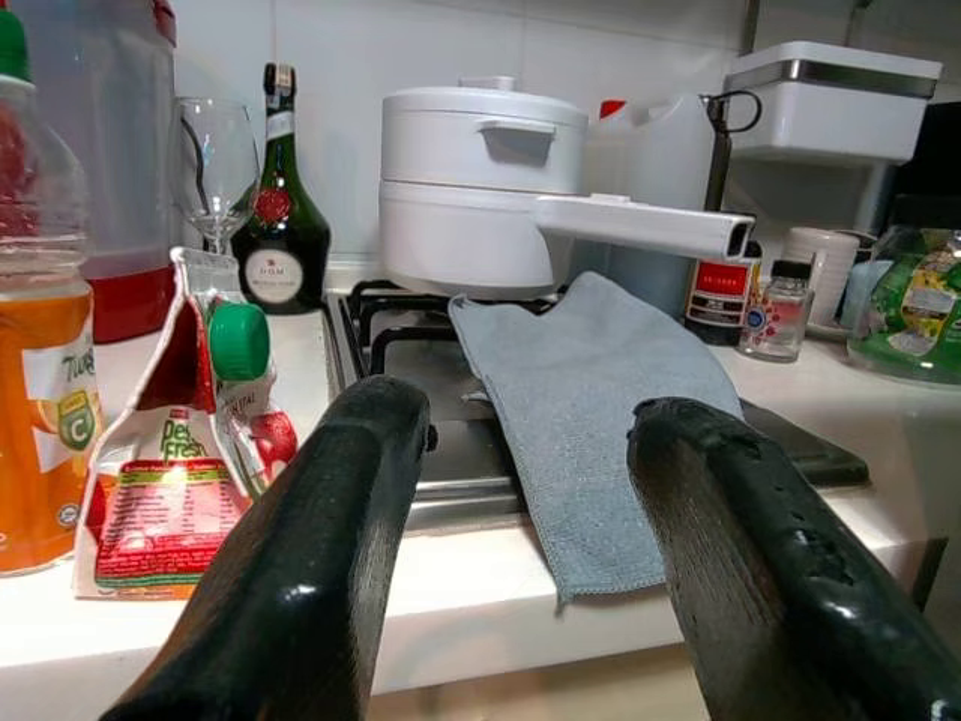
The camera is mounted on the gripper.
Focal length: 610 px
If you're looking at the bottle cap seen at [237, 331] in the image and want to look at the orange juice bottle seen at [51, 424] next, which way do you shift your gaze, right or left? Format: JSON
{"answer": "left"}
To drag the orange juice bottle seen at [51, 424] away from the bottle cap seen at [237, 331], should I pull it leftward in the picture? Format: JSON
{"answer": "yes"}
